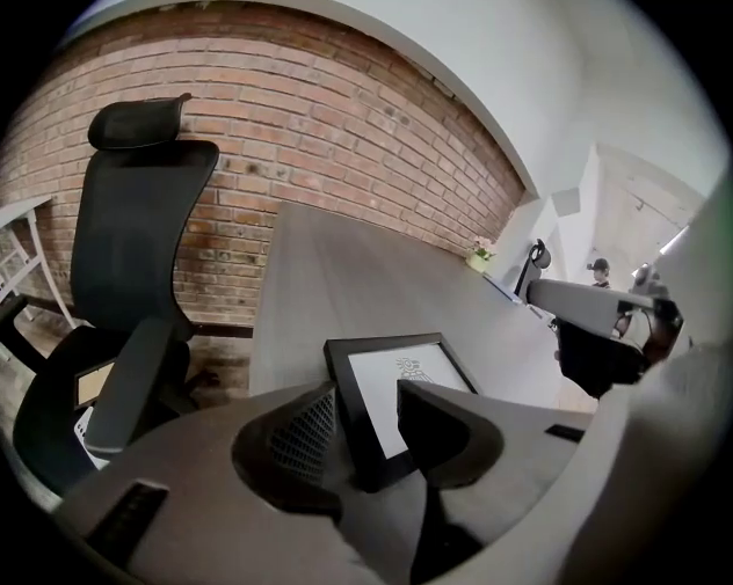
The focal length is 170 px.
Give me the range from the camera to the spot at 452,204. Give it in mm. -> approximately 803 millimetres
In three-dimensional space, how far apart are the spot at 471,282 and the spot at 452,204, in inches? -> approximately 18.9 inches
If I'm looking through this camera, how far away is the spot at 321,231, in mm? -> approximately 409 millimetres
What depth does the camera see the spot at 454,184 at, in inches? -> approximately 28.8 inches
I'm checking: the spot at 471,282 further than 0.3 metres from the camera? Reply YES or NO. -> YES
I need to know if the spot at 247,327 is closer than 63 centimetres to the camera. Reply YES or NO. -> NO
